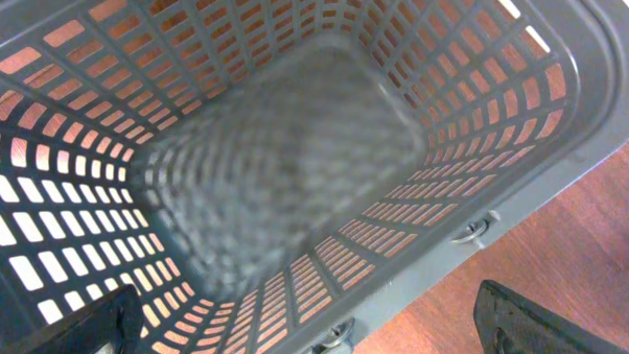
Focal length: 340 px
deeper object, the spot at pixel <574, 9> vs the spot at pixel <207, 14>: spot at pixel <207, 14>
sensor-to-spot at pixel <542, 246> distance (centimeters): 48.3
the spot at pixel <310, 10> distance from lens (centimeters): 41.5
